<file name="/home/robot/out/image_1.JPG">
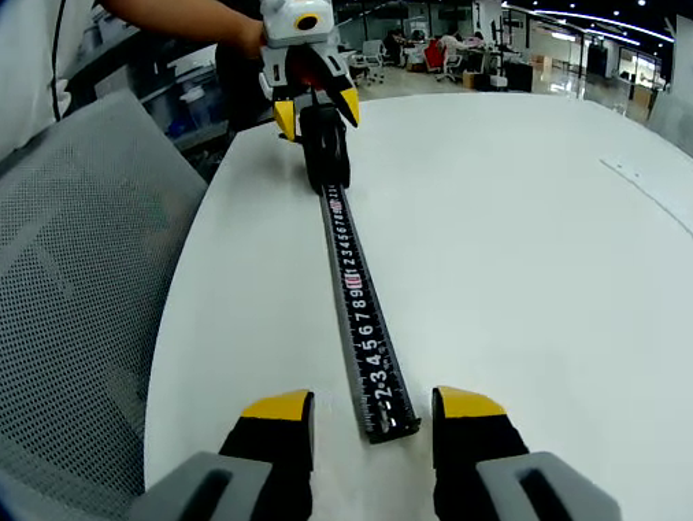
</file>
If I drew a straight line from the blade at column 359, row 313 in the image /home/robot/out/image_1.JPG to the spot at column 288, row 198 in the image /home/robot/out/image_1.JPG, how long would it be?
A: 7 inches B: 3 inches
A
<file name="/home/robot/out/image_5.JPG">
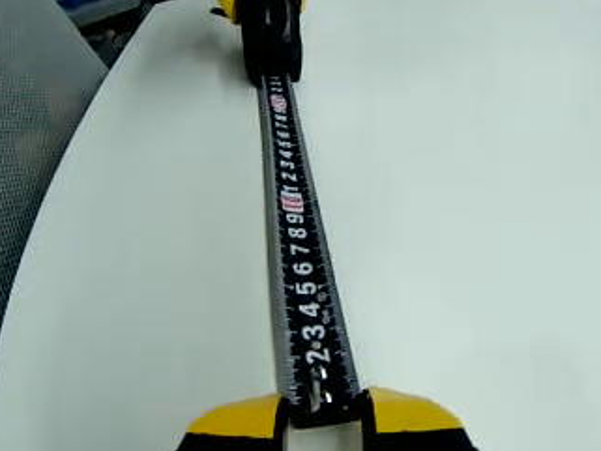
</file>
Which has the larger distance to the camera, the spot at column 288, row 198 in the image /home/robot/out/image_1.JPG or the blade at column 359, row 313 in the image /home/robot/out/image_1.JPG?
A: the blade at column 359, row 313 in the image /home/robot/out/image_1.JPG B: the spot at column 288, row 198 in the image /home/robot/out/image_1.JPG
B
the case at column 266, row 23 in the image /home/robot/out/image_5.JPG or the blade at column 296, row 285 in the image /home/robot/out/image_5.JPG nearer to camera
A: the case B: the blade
B
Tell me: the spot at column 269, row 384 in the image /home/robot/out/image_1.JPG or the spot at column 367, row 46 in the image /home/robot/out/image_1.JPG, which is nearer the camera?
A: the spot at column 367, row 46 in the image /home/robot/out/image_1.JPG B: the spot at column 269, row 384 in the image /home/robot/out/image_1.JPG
B
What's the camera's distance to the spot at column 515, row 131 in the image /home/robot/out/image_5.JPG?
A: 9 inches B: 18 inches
A
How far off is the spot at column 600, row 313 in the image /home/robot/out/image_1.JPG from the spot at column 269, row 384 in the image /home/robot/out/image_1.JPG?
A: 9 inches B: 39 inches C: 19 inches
A
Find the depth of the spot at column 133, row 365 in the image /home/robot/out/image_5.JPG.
6 inches
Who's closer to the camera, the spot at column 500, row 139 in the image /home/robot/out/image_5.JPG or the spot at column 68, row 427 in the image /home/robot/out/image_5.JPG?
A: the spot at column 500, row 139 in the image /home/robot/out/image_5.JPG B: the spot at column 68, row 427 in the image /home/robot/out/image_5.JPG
B
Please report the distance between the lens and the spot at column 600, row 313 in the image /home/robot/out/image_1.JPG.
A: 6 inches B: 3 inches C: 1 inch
A
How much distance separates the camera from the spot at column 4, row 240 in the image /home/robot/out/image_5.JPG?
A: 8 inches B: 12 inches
A
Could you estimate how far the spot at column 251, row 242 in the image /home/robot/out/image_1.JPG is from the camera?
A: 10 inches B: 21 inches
A
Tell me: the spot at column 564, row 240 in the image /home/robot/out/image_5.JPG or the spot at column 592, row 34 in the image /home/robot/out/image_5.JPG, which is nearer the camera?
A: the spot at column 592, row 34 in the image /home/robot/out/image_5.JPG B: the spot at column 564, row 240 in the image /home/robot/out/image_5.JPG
B
